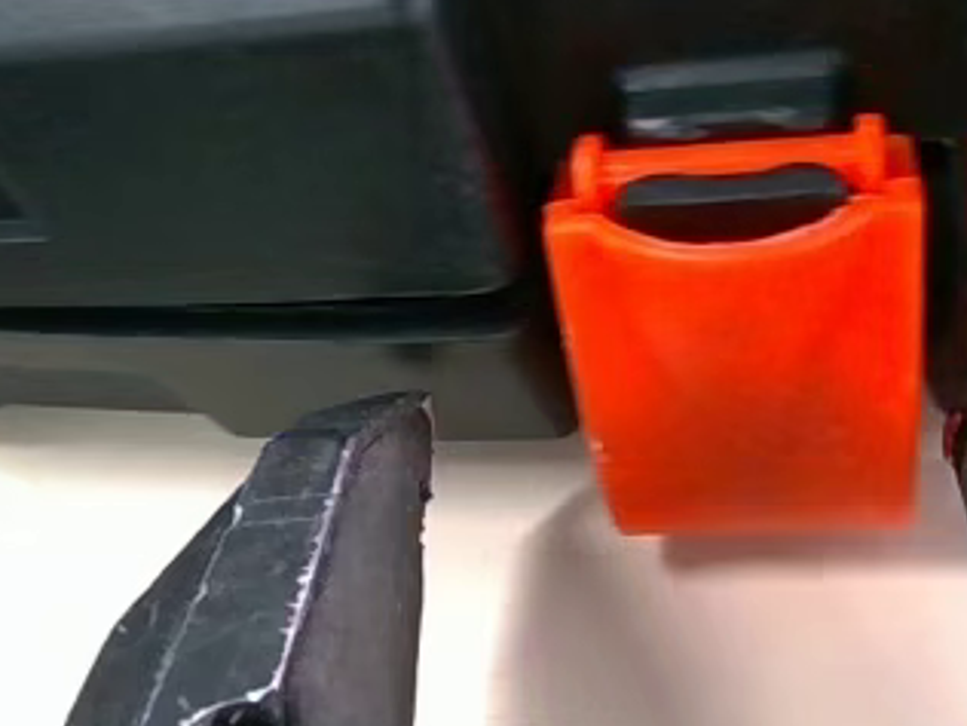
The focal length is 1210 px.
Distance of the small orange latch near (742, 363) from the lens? approximately 8.9 cm
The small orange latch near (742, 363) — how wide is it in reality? approximately 2.6 cm
